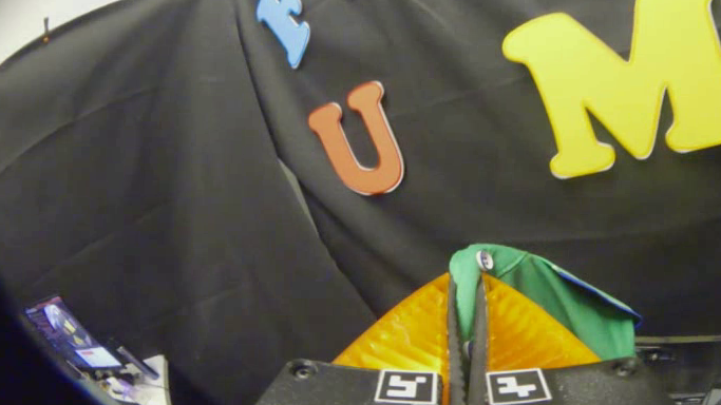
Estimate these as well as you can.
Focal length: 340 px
Q: Depth estimate for the point at 319,341, please. I need it in inches.
A: 42.5
Q: the point at 659,74 or the point at 204,261 nearer to camera
A: point at 659,74
Q: Say the depth of the point at 681,29. I need it in inches.
A: 9.0
Q: Which one is less deep in the scene, the point at 588,16 or the point at 356,164?
A: point at 588,16
Q: depth from camera for the point at 647,132
I need it in inches.
A: 13.6
Q: Work out how far the point at 681,29 is from the point at 659,74. I need it in inches.
A: 3.4
Q: need distance the point at 319,341 to the point at 204,261
I need it in inches.
A: 18.5
